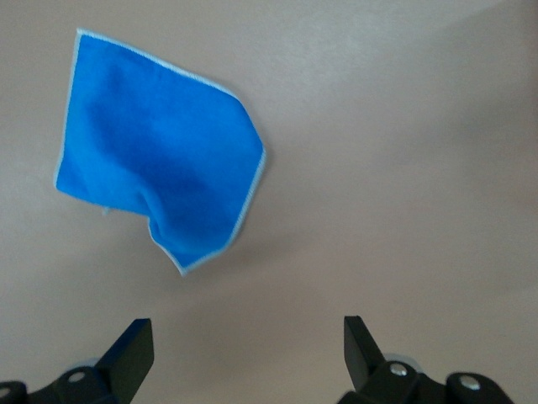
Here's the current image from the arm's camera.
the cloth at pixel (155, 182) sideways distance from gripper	Left 110mm.
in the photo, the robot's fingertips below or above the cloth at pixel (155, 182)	Below.
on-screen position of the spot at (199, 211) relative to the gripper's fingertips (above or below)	Above.
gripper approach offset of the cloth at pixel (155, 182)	192mm.
